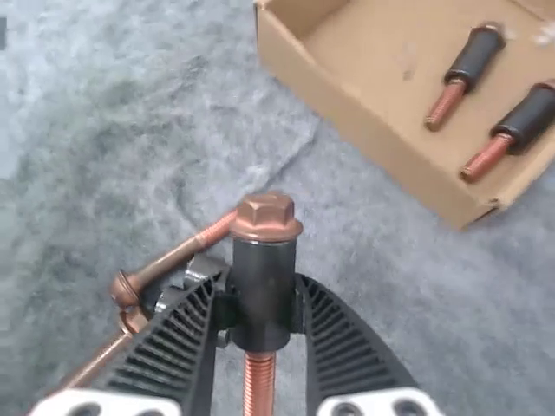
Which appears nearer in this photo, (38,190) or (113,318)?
(113,318)

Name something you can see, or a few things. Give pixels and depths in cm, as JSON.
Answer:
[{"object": "cardboard box", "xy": [381, 135], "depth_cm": 18.2}, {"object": "sleeved bolt", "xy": [264, 217], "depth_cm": 11.1}]

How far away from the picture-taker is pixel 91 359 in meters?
0.174

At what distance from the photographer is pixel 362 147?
0.207 m

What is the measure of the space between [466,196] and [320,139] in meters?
0.084

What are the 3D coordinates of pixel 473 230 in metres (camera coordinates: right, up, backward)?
(0.092, -0.011, -0.194)

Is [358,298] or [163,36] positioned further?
[163,36]

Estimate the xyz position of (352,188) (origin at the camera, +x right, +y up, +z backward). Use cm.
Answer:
(3.5, 1.1, -20.5)

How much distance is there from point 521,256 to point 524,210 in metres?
0.025

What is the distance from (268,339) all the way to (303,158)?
0.119m

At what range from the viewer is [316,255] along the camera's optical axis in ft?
0.630

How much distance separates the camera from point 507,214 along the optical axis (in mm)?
197

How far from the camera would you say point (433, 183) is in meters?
0.178

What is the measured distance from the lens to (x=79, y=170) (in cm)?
21.3

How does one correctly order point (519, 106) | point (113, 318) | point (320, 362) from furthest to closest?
point (519, 106), point (113, 318), point (320, 362)

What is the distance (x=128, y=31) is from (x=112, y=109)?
6.2cm

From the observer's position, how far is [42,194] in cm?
20.7

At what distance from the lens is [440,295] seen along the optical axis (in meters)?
0.183
